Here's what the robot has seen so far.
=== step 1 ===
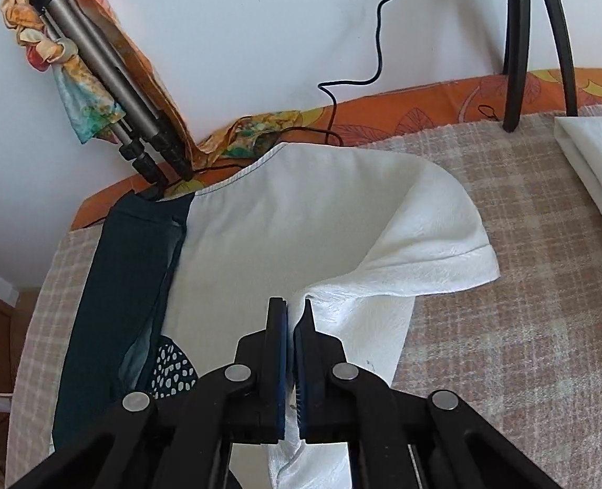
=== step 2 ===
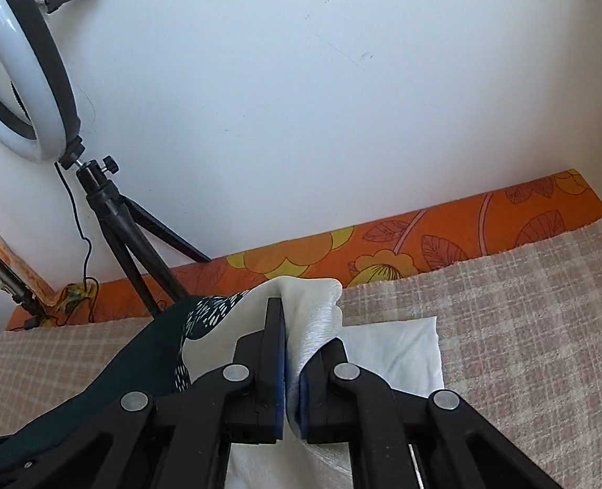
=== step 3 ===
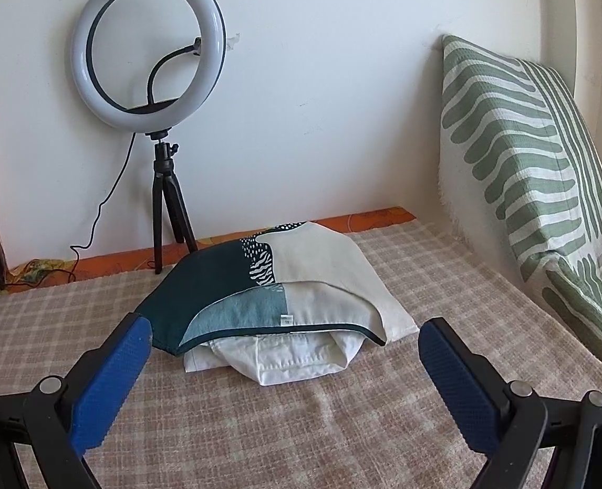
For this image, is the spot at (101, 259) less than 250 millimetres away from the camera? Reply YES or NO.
NO
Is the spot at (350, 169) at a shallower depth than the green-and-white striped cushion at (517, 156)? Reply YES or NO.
NO
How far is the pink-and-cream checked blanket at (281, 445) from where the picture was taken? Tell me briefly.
Approximately 266 millimetres.
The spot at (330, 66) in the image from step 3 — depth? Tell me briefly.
Around 518 millimetres.
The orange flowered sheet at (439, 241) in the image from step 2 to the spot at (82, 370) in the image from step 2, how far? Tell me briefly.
477 millimetres
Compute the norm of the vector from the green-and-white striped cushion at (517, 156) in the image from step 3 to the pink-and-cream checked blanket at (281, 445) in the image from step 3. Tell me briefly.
Estimated: 598 millimetres.
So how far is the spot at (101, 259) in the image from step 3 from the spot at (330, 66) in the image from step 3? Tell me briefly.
Around 551 millimetres, point to point.
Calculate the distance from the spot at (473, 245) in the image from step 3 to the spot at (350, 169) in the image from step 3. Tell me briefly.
Approximately 299 millimetres.
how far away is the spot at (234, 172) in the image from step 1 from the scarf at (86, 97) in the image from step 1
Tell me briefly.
They're about 181 millimetres apart.
